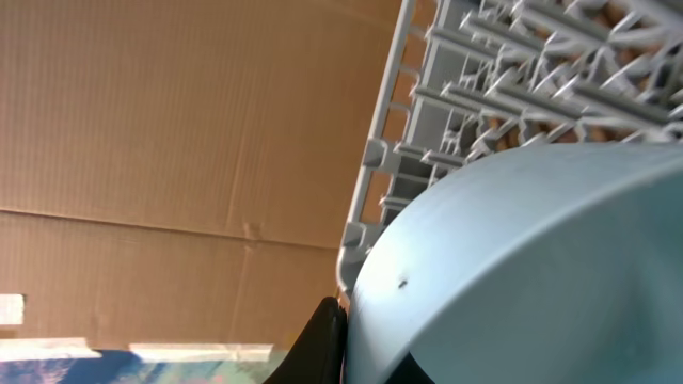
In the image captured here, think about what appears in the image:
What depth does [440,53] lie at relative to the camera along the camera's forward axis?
1.184 ft

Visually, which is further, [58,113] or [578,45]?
[58,113]

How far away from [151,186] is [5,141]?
17.3 cm

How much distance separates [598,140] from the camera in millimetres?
231

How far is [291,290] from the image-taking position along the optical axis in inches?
24.43

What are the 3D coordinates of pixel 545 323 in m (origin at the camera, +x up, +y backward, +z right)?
(-0.046, -0.119, 0.070)

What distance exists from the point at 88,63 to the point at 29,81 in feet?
0.23

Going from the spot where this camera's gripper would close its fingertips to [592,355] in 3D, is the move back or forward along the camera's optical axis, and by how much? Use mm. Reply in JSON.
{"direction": "forward", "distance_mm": 26}

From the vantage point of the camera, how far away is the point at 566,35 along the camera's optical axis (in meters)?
0.23

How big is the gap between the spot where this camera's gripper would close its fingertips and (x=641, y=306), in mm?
102

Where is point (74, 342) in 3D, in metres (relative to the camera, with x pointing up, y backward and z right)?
(-0.234, -0.532, -0.420)

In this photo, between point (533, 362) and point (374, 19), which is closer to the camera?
point (533, 362)

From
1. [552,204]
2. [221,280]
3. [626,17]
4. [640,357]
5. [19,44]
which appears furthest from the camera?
[221,280]

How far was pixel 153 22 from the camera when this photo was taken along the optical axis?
45.1 cm

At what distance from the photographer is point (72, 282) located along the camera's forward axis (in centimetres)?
50.9

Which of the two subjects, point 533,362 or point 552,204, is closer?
point 552,204

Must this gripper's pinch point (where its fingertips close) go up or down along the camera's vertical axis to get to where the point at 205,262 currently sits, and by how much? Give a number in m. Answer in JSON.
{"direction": "down", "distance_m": 0.081}

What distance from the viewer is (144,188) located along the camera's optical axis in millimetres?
504

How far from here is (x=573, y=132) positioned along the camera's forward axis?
251 mm

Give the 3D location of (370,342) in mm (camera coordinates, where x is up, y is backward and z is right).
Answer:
(-29, -68, 5)

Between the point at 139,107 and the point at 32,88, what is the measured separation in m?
0.12

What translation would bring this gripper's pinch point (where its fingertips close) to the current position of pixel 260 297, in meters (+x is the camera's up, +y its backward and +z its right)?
(-0.150, -0.511, -0.145)

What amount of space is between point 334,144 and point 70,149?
370 mm

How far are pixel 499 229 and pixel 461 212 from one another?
0.01m

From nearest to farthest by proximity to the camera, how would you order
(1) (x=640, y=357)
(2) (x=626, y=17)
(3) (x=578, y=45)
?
1. (1) (x=640, y=357)
2. (2) (x=626, y=17)
3. (3) (x=578, y=45)

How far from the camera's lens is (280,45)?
1.652ft

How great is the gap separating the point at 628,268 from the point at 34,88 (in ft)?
1.98
